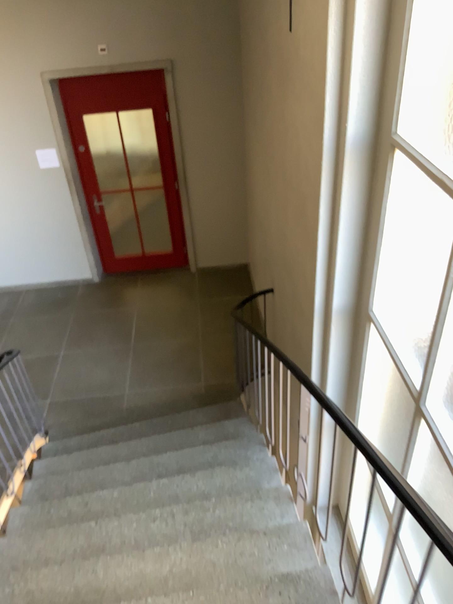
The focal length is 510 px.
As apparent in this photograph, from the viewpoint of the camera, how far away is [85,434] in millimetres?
4023

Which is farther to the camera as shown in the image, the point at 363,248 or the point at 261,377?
the point at 261,377

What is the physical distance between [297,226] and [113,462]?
2026mm

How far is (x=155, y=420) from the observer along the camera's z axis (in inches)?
163

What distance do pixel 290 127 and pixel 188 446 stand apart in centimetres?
221

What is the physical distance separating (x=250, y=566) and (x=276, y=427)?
106 centimetres

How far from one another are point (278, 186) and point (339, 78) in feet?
5.48

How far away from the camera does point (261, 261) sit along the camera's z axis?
4793mm

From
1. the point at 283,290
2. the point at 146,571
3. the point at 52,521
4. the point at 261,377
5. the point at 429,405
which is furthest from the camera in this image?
the point at 283,290

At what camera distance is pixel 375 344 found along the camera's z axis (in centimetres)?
268

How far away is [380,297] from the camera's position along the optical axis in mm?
2473

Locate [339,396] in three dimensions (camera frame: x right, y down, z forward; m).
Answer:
(0.70, 0.62, 3.10)

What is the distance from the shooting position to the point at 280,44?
3025mm

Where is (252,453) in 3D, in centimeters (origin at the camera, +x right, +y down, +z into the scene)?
(18, 103, 332)

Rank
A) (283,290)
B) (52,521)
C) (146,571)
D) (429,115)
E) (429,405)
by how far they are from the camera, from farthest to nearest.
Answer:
(283,290) → (52,521) → (146,571) → (429,115) → (429,405)

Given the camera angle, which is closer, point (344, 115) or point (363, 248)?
point (344, 115)

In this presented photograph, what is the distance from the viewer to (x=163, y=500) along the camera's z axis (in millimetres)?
2879

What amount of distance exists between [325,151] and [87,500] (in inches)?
92.9

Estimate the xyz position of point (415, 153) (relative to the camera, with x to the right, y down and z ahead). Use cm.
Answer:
(70, -53, 188)

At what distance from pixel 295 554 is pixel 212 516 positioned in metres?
0.52

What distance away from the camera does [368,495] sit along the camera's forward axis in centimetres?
216

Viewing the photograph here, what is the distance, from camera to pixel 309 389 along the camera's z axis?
7.86 ft
